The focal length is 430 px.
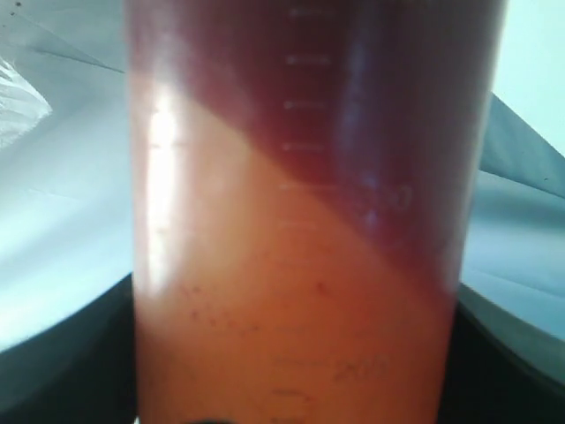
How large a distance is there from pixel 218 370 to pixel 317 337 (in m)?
0.019

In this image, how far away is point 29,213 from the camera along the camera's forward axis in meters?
0.734

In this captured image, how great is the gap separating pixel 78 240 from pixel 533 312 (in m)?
0.859

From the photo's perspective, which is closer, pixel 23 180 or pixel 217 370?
pixel 217 370

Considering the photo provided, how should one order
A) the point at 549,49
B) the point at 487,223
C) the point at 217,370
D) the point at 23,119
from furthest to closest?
the point at 487,223 → the point at 23,119 → the point at 549,49 → the point at 217,370

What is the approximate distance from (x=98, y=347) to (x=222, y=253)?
0.099ft

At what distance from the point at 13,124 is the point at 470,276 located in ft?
2.793

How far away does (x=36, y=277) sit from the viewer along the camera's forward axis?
732 mm

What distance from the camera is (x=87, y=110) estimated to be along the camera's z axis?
75.4 cm

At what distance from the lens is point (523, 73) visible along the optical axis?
11.59 inches

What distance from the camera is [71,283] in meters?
0.739

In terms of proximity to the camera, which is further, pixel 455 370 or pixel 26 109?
pixel 26 109

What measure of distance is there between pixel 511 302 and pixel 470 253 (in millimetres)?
124

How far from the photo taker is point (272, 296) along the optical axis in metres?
0.074

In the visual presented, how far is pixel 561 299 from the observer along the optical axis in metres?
0.866

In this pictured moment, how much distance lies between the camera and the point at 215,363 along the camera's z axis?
0.257ft

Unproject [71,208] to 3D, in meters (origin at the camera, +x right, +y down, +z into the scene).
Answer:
(-0.355, 0.027, 0.744)

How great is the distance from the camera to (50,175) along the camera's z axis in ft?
2.433

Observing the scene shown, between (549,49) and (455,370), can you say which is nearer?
(455,370)

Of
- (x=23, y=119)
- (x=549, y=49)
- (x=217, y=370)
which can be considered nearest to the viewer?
(x=217, y=370)

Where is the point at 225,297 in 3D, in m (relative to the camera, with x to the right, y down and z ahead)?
(-0.010, 0.018, 0.075)

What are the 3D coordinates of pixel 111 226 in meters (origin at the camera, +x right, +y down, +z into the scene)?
(-0.291, 0.059, 0.752)
